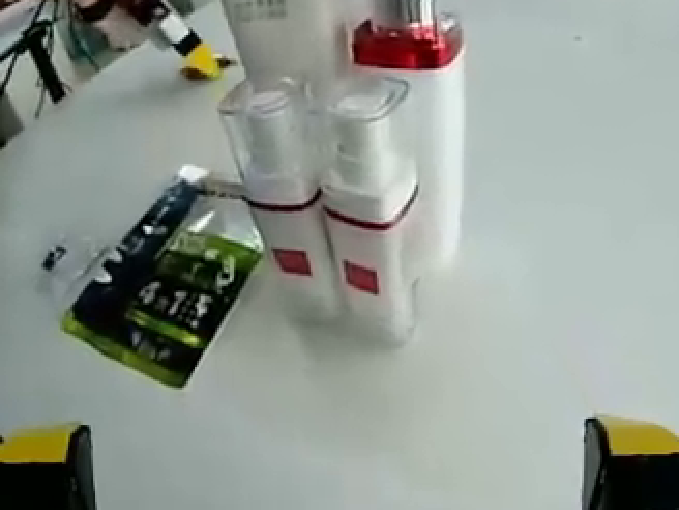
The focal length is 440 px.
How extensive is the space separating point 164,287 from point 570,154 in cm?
29.0

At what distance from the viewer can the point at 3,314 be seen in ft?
0.852

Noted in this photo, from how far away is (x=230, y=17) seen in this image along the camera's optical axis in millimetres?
161

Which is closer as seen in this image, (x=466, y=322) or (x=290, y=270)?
(x=290, y=270)

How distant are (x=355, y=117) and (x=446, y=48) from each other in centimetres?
4.7

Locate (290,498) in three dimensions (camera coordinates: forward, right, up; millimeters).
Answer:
(161, -20, -101)

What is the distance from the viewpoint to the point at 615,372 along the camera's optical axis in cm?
17.1

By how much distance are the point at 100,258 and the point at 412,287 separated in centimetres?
22.5

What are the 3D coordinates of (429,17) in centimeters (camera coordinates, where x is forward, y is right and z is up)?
(13.5, 3.2, 8.3)

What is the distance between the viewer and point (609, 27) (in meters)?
0.456

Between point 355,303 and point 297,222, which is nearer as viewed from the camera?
point 297,222

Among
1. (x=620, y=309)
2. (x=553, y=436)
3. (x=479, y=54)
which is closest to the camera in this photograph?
(x=553, y=436)

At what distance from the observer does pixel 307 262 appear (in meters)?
0.177

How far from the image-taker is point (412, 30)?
136 mm

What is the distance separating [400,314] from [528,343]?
0.217ft

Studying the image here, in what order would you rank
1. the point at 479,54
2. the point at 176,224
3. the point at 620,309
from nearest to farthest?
the point at 620,309 → the point at 176,224 → the point at 479,54

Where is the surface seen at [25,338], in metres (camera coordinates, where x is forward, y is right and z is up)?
(0.240, -0.214, -0.060)

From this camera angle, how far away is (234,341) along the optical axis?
8.65 inches

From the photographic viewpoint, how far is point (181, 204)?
0.995 feet

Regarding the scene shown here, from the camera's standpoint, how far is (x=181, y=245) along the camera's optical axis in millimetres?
272

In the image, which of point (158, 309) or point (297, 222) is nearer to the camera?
point (297, 222)

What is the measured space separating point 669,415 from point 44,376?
0.338 meters

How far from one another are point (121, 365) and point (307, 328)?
0.108m
